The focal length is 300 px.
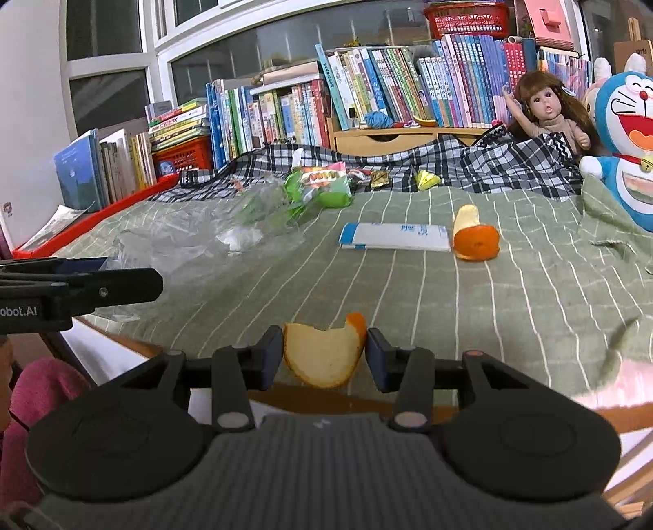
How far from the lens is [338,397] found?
0.164m

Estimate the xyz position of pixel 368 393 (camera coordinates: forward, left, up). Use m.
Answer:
(0.160, -0.026, -0.076)

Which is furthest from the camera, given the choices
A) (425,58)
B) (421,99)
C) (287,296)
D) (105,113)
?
(105,113)

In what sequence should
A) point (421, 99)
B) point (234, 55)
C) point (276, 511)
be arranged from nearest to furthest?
point (276, 511) → point (421, 99) → point (234, 55)

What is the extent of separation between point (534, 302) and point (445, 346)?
9.1 cm

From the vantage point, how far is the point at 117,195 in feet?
2.280

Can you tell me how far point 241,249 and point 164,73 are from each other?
1.094 meters

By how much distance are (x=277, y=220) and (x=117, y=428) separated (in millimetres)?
337

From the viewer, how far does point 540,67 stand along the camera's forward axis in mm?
426

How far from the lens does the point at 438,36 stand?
21.62 inches

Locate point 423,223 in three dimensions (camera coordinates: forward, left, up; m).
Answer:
(0.348, -0.120, 0.043)

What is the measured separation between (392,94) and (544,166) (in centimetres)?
40.2

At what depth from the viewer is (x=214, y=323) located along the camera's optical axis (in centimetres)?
23.3

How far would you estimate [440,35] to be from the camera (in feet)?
1.778

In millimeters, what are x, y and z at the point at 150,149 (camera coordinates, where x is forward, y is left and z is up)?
(803, 544, 346)

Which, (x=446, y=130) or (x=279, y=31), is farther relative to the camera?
(x=279, y=31)

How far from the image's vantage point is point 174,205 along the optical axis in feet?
1.886

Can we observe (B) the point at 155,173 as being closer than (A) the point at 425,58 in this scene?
No

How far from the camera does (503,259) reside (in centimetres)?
25.7

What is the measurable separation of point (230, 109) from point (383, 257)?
691 millimetres

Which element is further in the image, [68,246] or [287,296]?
[68,246]

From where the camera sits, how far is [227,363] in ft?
0.267

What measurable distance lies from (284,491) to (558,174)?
1.947 ft
